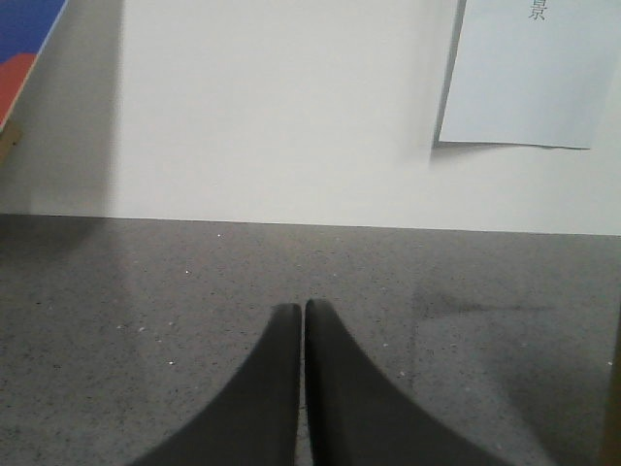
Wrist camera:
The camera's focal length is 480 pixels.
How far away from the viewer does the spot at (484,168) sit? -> Looking through the camera, the spot at (484,168) is about 62.3 centimeters away.
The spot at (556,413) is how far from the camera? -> The camera sees the spot at (556,413) at a depth of 30.3 centimeters.
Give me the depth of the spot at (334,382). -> The spot at (334,382) lies at roughly 8.1 centimeters from the camera.
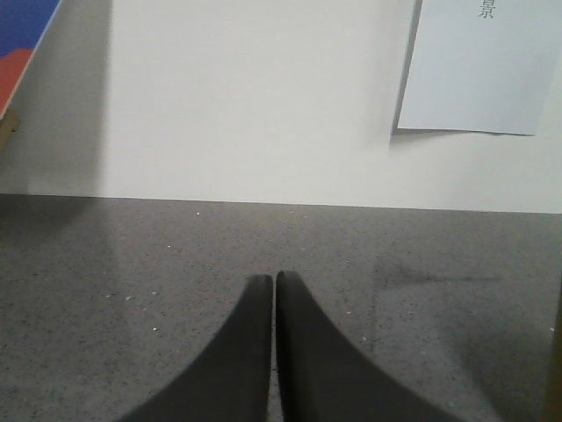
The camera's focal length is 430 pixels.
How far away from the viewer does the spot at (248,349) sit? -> Looking through the camera, the spot at (248,349) is about 8.0 centimeters away.
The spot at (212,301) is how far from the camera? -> The camera sees the spot at (212,301) at a depth of 36.0 centimeters.
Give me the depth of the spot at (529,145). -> The spot at (529,145) lies at roughly 61.6 centimeters from the camera.
